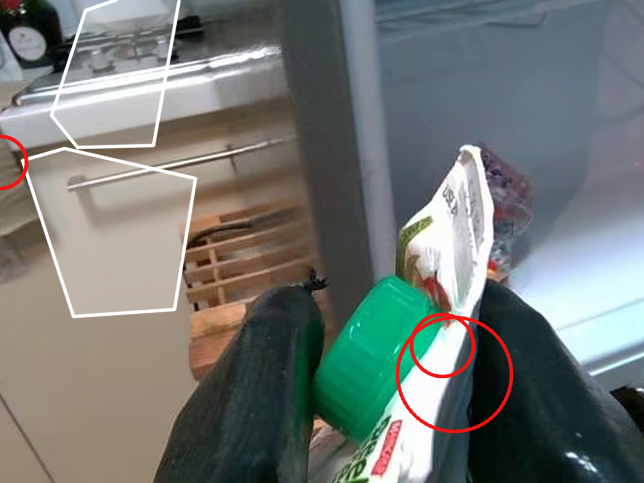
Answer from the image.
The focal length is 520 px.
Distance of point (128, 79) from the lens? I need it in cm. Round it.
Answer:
Approximately 60 cm.
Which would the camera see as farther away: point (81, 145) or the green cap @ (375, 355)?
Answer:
Point (81, 145) lies farther out.
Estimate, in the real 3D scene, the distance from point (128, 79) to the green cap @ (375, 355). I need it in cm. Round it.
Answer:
I'd say 60 cm.
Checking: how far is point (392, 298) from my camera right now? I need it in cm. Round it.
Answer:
Maybe 8 cm.
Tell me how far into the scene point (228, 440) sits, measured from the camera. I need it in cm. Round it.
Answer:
I'd estimate 6 cm.
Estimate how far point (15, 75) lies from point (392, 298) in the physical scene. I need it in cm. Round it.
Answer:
Approximately 100 cm.
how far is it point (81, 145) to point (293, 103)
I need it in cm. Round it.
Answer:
Around 47 cm.
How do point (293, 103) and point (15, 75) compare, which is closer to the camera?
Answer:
I'd say point (293, 103).
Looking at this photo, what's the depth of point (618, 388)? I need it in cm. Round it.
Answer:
Point (618, 388) sits about 32 cm away.
